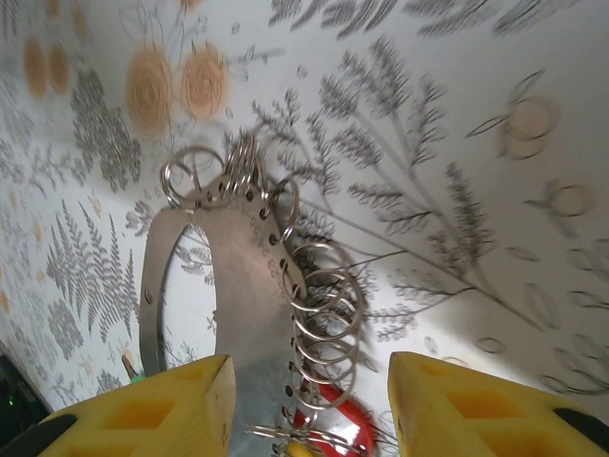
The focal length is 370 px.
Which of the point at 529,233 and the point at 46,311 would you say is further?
the point at 46,311

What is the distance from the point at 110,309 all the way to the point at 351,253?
196mm

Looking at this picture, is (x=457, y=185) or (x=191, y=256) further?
(x=191, y=256)

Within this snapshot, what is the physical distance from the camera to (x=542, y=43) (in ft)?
0.264

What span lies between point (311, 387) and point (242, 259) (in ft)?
0.179

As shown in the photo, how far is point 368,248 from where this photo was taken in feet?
0.381

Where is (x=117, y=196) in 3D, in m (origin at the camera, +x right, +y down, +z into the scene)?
(-0.109, -0.018, 0.213)

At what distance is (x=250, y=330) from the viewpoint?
149 mm

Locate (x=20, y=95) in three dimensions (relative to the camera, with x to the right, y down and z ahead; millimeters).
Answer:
(-221, -102, 283)

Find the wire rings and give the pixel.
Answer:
[324, 305]

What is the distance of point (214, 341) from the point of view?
0.578ft

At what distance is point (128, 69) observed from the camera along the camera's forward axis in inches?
7.23

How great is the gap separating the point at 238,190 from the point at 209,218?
23 mm

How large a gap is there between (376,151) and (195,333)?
0.431ft

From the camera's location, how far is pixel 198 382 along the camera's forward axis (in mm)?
75

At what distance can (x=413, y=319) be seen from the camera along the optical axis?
0.111 m

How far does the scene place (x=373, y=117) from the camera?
0.108 meters
